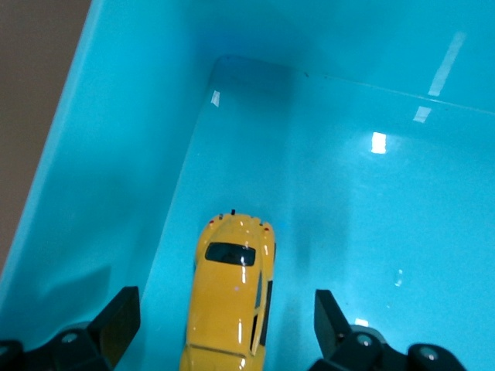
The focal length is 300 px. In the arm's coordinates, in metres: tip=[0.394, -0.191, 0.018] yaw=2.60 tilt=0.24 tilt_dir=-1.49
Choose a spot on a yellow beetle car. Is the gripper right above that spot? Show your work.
Yellow beetle car: at (229, 307)
Where the gripper would land: (229, 295)
Gap right in the picture ≈ 0.002 m
Gap up in the picture ≈ -0.003 m
Picture right, in the arm's axes = (cos(yaw), sin(yaw)) = (cos(2.60), sin(2.60)) = (-0.857, 0.516)
Picture up, in the arm's axes = (-sin(yaw), cos(yaw)) = (-0.516, -0.857)
Move = gap right × picture right + gap up × picture up = 0.002 × (-0.857, 0.516) + (-0.003) × (-0.516, -0.857) = (0.000, 0.004) m
New position = tip + move = (0.394, -0.191) + (0.000, 0.004) = (0.394, -0.187) m
Distance to move = √(0.000² + 0.004²) = 0.004 m
Lined up (within 0.02 m)? 0.004 < 0.02, so yes
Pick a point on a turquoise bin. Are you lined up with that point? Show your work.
Turquoise bin: at (330, 120)
Where the gripper would land: (229, 295)
Gap right in the picture ≈ 0.062 m
Gap up in the picture ≈ 0.103 m
Picture right, in the arm's axes = (cos(yaw), sin(yaw)) = (cos(2.60), sin(2.60)) = (-0.857, 0.516)
Picture up, in the arm's axes = (-sin(yaw), cos(yaw)) = (-0.516, -0.857)
Move = gap right × picture right + gap up × picture up = 0.062 × (-0.857, 0.516) + 0.103 × (-0.516, -0.857) = (-0.106, -0.056) m
New position = tip + move = (0.394, -0.191) + (-0.106, -0.056) = (0.288, -0.247) m
Distance to move = √((-0.106)² + (-0.056)²) = 0.120 m
Lined up (within 0.02 m)? 0.120 ≥ 0.02, so no
